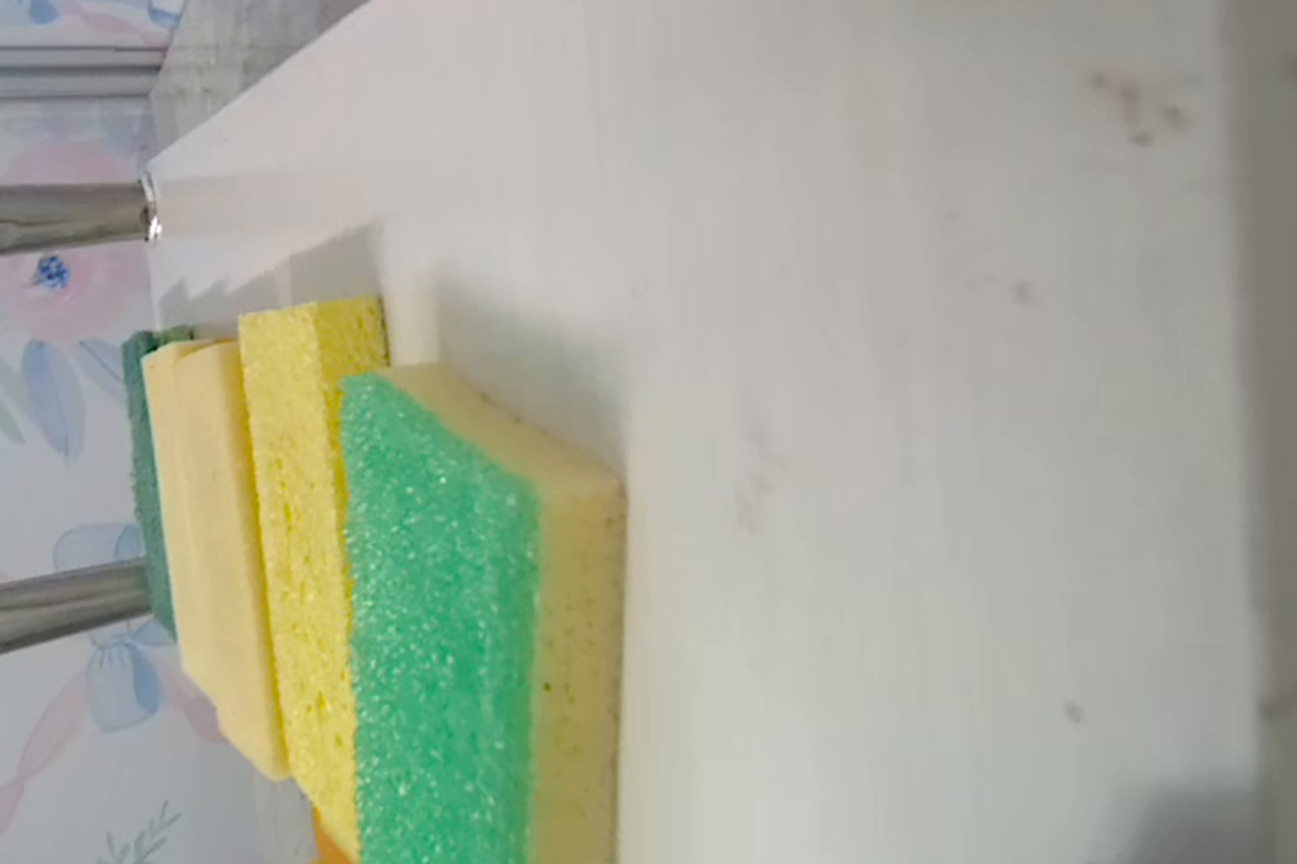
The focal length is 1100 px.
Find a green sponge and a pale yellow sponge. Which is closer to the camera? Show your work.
Green sponge: pixel (482, 516), depth ≈ 17.2 cm
Pale yellow sponge: pixel (307, 347), depth ≈ 24.4 cm
Depths: 17.2 < 24.4
Closer to the camera: green sponge
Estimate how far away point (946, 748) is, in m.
0.114
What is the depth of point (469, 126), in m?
0.197
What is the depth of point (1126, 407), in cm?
9.3
